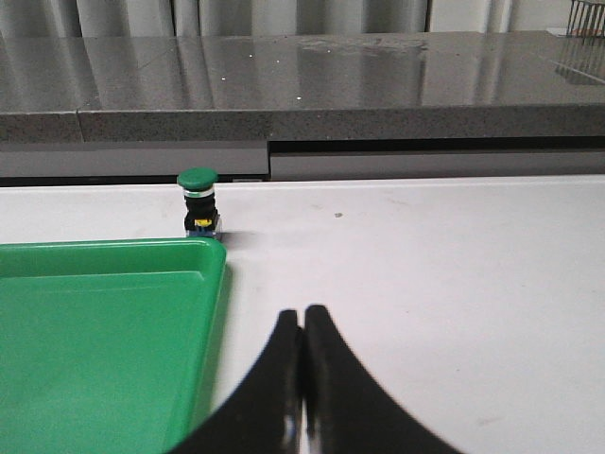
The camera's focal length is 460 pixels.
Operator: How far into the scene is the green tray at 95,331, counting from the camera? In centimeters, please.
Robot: 36.2cm
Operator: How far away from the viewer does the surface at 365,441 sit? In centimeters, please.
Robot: 6.2cm
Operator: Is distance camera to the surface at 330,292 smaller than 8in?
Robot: no
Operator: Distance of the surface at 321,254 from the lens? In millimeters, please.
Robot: 454mm
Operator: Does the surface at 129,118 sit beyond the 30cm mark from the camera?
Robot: yes
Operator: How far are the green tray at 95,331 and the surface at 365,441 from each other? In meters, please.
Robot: 0.347m
